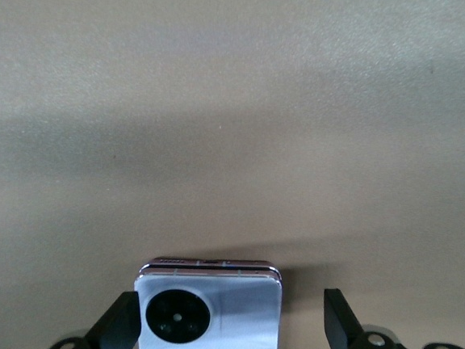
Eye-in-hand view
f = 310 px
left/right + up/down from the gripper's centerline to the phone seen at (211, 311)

Shift 0.010 meters to the left and 0.002 meters down.

